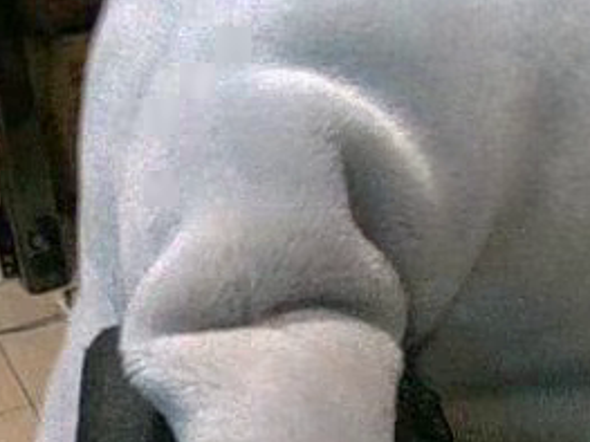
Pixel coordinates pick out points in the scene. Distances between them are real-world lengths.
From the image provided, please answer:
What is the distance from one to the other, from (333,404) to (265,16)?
0.041 metres

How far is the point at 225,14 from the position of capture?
94 millimetres

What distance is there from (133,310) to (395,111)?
30 mm

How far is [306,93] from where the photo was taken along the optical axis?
82 millimetres

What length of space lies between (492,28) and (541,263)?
0.95 inches

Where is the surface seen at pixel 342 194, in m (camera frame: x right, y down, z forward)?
(0.004, -0.002, 0.080)

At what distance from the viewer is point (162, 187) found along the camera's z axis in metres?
0.088

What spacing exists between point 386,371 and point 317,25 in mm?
33

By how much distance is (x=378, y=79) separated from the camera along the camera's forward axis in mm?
84

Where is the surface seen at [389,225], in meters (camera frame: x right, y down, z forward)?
(0.008, 0.001, 0.084)

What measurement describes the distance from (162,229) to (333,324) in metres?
0.023

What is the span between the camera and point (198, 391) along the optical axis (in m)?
0.063

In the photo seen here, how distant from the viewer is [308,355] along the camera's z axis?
0.065m

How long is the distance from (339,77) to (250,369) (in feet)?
0.104

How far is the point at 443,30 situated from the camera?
84mm

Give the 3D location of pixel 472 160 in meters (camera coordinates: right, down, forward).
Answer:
(0.016, -0.005, 0.086)

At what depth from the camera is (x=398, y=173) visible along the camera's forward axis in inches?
3.25

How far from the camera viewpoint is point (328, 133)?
8.1cm
